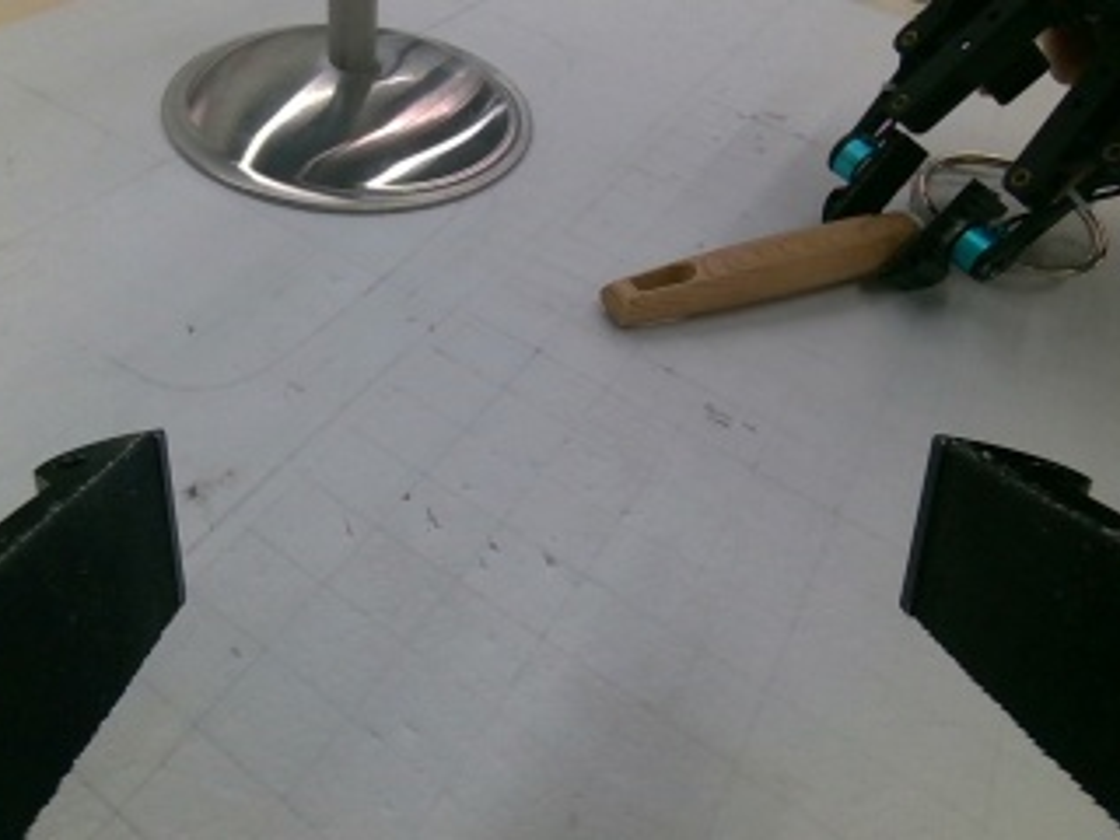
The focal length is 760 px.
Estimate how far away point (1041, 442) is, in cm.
23.5
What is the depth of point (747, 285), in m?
0.25
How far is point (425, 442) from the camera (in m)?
0.21
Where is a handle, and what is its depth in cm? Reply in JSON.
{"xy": [803, 260], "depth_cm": 25.5}
